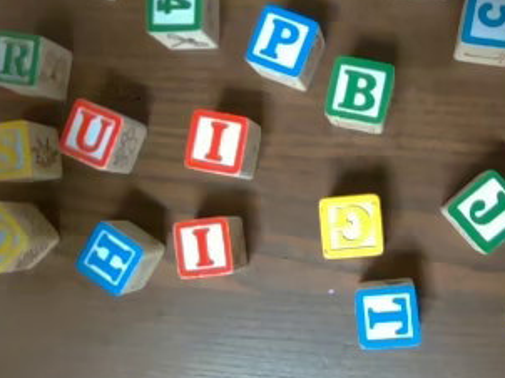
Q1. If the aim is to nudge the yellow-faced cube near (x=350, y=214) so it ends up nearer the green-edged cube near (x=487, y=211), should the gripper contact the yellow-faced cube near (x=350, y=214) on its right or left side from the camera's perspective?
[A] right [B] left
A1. [B] left

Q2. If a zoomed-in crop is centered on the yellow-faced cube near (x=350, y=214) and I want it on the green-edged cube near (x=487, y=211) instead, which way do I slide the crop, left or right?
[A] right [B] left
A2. [A] right

